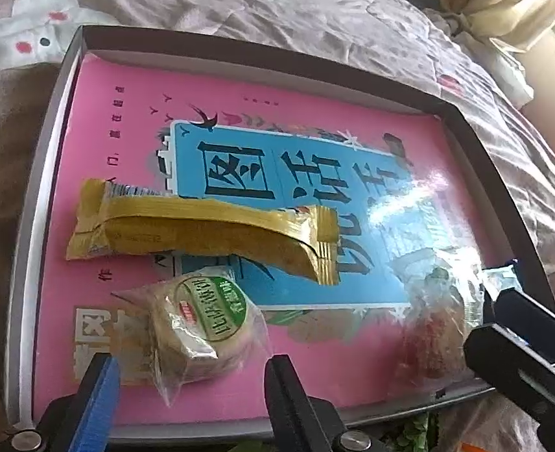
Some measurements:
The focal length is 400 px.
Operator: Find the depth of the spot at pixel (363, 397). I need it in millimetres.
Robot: 166 millimetres.
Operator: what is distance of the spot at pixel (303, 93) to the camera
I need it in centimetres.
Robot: 28.2 centimetres.
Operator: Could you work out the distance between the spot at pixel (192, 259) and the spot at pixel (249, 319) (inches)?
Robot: 1.8 inches.
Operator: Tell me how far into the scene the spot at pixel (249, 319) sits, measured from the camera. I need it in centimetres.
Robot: 13.9 centimetres.
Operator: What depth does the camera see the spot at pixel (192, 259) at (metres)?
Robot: 0.171 metres.
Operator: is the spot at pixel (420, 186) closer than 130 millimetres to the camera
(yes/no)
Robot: No.
